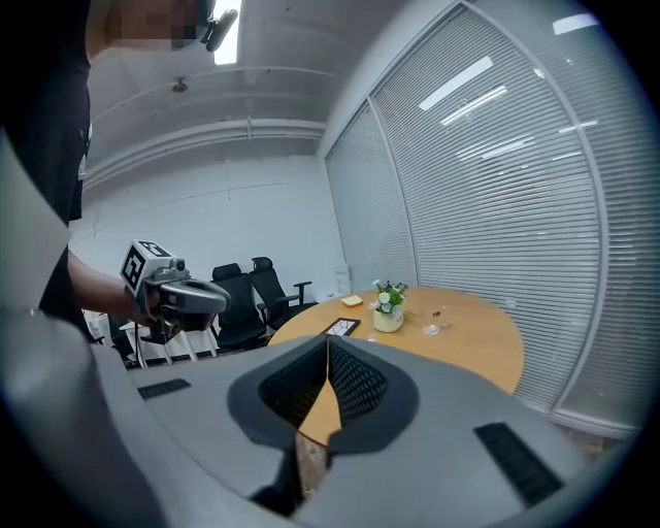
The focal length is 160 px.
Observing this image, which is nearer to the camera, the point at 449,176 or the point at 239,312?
the point at 449,176

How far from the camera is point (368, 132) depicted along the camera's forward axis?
3.796ft

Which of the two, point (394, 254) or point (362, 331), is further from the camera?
point (394, 254)

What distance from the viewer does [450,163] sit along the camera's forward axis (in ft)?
2.182

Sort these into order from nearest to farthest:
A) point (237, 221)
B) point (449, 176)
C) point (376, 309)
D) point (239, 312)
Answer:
point (376, 309) < point (449, 176) < point (239, 312) < point (237, 221)

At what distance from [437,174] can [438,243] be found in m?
0.427

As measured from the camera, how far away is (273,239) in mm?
1983

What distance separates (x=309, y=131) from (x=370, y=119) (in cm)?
112.1

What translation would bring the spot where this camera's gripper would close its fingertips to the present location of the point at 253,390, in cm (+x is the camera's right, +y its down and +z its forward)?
(-2.2, -0.6, -6.3)

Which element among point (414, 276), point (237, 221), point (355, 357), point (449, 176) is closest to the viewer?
point (355, 357)

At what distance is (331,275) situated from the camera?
88.75 inches

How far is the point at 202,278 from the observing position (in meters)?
1.623

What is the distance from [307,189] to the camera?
2170 millimetres

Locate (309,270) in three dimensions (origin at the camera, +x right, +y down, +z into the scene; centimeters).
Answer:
(-31.2, 14.1, 214.3)

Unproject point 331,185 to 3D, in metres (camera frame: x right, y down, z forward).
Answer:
(-0.010, -1.045, 2.023)

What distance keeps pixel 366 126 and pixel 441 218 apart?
1099 mm

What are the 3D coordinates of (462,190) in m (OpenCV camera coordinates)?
(0.705, -0.382, 0.653)

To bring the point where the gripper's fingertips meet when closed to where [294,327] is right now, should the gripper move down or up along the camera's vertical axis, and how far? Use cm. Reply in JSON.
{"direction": "down", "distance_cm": 27.6}

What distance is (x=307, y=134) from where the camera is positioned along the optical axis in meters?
1.808

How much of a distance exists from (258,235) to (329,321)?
5.390 ft

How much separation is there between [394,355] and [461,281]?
100.5 centimetres

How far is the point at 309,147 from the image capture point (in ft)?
7.282

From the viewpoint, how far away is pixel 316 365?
0.293ft

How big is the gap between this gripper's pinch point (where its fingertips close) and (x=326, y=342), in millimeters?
7

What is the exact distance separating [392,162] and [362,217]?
2.051 ft

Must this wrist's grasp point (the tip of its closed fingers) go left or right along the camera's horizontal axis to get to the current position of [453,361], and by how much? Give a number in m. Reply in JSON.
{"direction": "right", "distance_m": 0.334}

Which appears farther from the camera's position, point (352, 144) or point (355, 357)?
point (352, 144)
